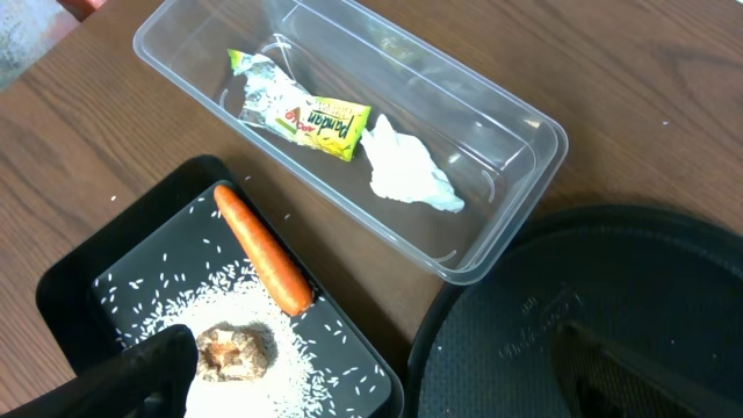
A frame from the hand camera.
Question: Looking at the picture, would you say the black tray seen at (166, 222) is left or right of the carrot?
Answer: left

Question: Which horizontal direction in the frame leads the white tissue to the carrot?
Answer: left

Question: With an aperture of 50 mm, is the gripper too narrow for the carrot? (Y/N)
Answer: N

